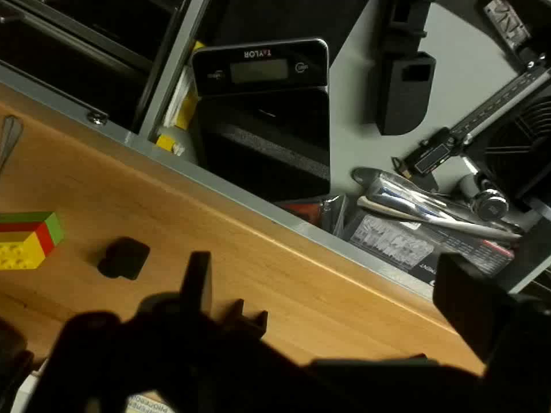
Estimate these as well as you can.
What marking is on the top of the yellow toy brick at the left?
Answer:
Raised round studs
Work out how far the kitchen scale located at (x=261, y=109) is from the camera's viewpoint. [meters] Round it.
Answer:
0.48m
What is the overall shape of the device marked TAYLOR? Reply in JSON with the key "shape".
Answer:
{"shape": "rectangle"}
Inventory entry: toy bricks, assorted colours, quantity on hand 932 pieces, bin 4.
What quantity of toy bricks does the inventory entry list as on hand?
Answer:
The entry lists 932 pieces on hand.
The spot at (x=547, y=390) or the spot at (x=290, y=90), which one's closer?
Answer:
the spot at (x=547, y=390)
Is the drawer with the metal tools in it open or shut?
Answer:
The drawer is open, so its contents can be seen from above.
